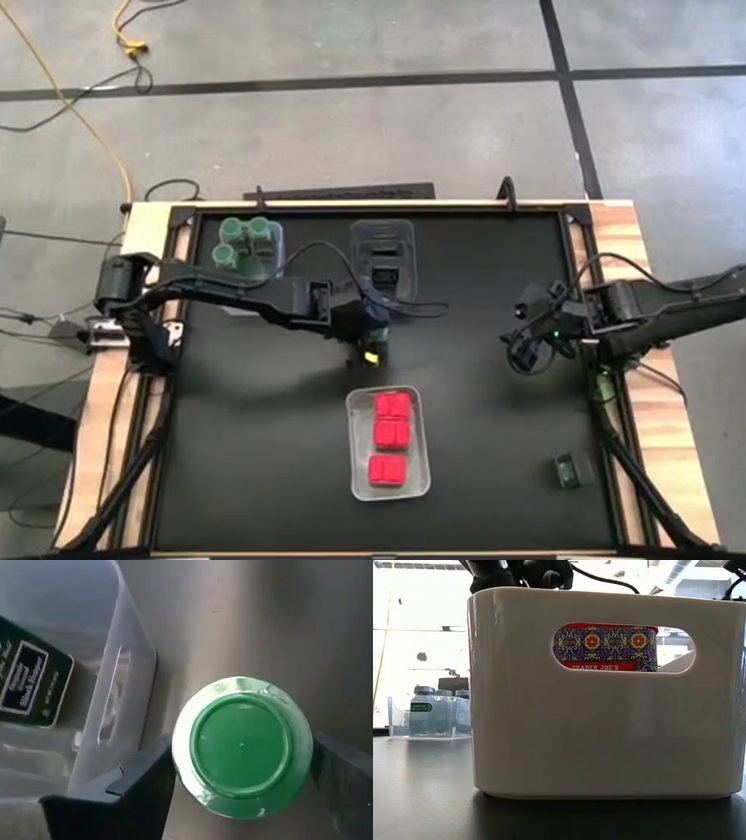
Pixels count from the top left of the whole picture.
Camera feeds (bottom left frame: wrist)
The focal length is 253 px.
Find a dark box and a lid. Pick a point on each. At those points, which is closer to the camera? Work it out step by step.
Dark box: at (15, 677), depth: about 14.9 cm
Lid: at (180, 764), depth: about 8.4 cm
Comparison: 8.4 < 14.9
Closer: lid
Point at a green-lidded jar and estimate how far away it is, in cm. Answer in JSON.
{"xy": [239, 743], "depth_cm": 8.2}
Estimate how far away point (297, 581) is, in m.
0.211
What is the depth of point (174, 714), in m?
0.194
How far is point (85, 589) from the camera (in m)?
0.147
